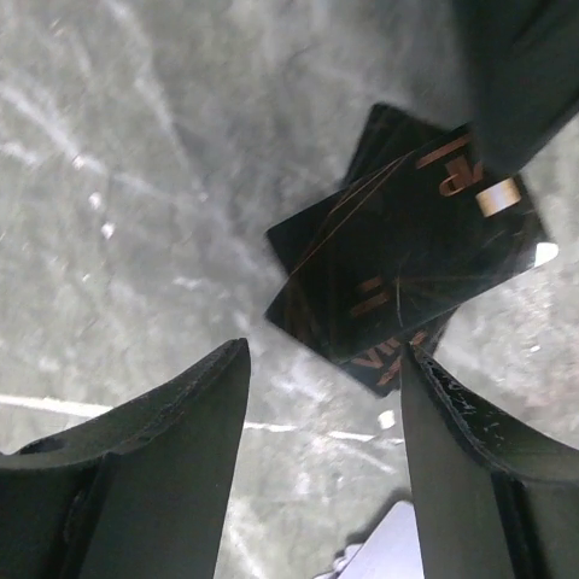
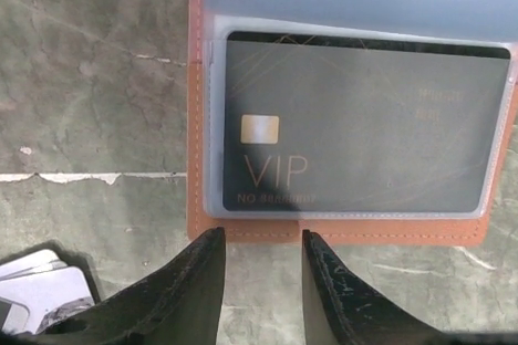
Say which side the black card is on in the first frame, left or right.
right
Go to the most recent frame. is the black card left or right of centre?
right
